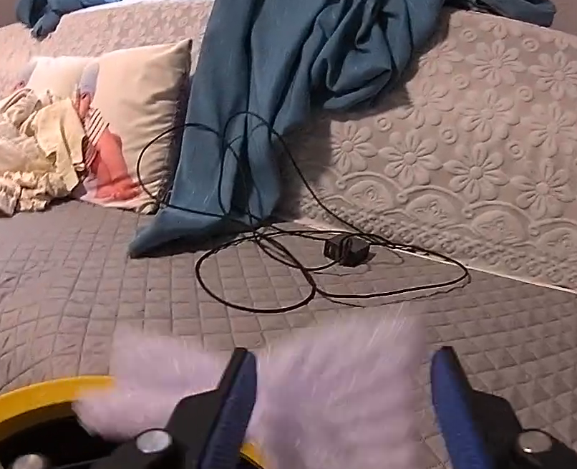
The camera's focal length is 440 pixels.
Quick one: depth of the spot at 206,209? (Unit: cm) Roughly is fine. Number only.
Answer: 80
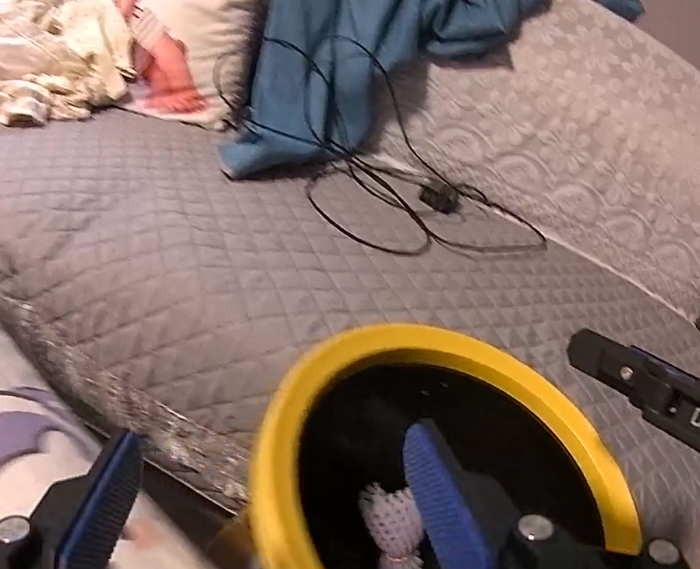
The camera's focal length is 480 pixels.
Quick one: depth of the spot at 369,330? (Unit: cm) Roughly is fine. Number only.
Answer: 33
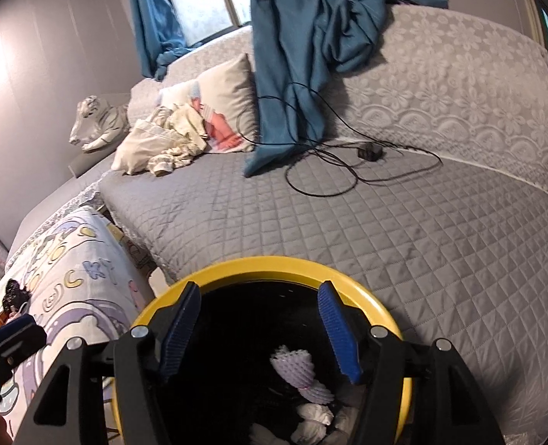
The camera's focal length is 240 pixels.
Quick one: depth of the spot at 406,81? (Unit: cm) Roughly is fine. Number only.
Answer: 50
